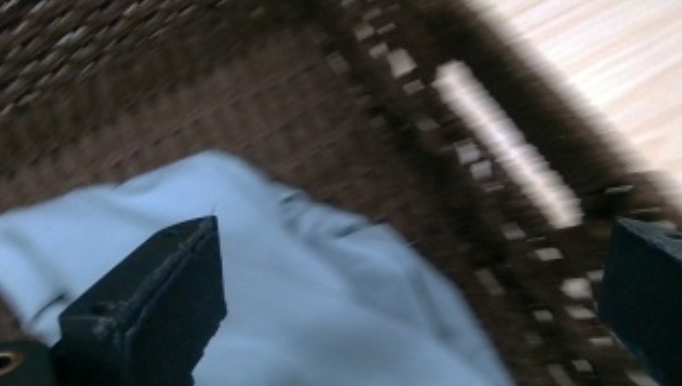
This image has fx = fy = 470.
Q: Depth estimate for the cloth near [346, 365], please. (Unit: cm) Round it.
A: 20
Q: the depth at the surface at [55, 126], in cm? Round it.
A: 27
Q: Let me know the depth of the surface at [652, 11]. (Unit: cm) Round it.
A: 28
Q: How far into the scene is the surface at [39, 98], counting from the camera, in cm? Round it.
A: 28
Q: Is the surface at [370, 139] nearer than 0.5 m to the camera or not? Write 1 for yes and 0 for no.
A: 1
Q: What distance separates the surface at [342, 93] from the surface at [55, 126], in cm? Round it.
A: 16
